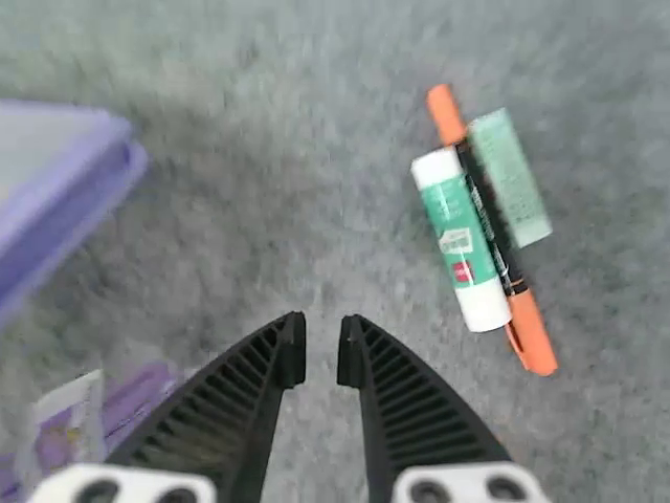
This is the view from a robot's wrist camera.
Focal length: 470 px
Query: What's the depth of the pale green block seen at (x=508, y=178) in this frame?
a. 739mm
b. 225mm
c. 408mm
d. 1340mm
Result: b. 225mm
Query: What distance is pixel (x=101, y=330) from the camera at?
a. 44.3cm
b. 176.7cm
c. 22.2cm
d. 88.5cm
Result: c. 22.2cm
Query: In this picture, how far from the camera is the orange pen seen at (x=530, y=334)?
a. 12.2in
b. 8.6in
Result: b. 8.6in
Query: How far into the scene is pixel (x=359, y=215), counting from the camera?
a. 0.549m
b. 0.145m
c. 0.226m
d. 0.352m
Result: c. 0.226m
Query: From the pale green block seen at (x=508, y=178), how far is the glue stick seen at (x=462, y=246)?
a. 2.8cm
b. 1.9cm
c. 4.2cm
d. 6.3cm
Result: c. 4.2cm
